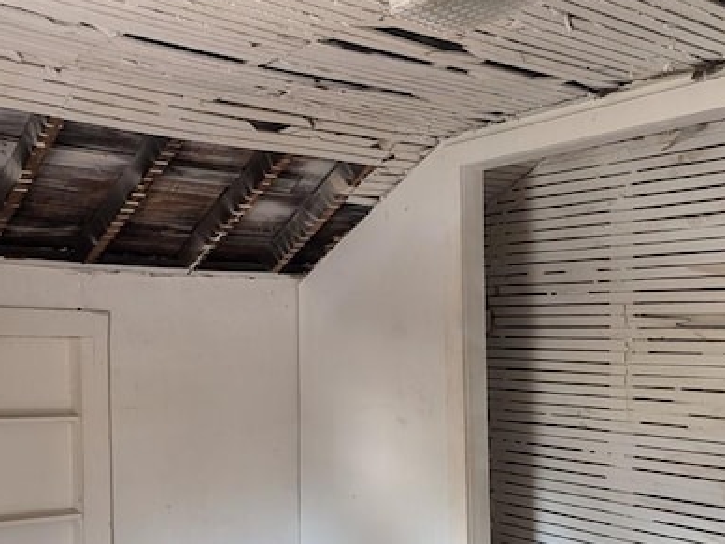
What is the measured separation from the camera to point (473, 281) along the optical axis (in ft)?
10.4

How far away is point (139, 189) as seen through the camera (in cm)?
295

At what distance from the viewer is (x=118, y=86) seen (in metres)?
2.40

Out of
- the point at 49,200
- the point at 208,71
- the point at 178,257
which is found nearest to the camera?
the point at 208,71

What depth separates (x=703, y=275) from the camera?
3.15 m

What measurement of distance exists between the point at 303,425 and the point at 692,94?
227cm

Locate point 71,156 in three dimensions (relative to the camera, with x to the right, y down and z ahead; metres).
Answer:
(-0.99, -0.39, 2.80)

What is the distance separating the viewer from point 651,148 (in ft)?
10.8

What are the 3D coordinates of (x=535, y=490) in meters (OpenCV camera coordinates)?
(0.77, 0.98, 3.67)

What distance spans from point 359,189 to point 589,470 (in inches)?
59.8

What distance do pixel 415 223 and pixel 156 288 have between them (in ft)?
3.82

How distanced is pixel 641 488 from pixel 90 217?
2.43 m

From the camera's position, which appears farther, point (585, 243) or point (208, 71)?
point (585, 243)

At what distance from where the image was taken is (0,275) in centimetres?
315

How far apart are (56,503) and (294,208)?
5.20 feet

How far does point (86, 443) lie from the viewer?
3258mm

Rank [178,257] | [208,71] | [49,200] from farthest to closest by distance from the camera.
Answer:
[178,257] → [49,200] → [208,71]

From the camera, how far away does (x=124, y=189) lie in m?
2.99

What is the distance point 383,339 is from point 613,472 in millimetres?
1087

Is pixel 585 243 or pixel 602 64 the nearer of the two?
pixel 602 64

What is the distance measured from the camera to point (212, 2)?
75.1 inches

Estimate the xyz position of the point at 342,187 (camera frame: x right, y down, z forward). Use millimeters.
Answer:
(-82, -336, 3349)
